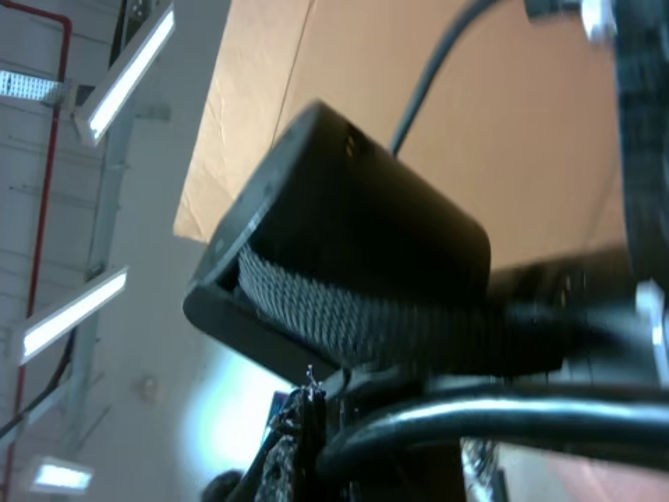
When you look at this photo, can you tell me which of the two, the spot at pixel <57, 350> or the spot at pixel <239, 165>, is positioned farther away from the camera that took it?
The spot at pixel <57, 350>.
What is the distance between the spot at pixel <38, 474> and the spot at pixel <56, 135>, measured point to point? Roughly is fine. Don't use digits.
Eight feet.
The spot at pixel <56, 135> is less than 5 feet from camera, true? True or false?
False.
is the camera less than 20 feet away from the spot at pixel <38, 481>
True or false?
True.
If I drew a straight line from the spot at pixel <239, 165> to the spot at pixel <38, 481>, how long would it be? Roughly is fine. Don't use digits.
Twelve feet.
Could you estimate how far the spot at pixel <202, 402> is from the camera? Roughly is fine. Don't use digits.
Fourteen feet.
Which of the spot at pixel <503, 299> and the spot at pixel <38, 474> is the camera farther from?
The spot at pixel <38, 474>.
what's the real distance the spot at pixel <202, 402> to the spot at pixel <503, 299>
Roughly is fine. Don't use digits.
Fifteen feet.
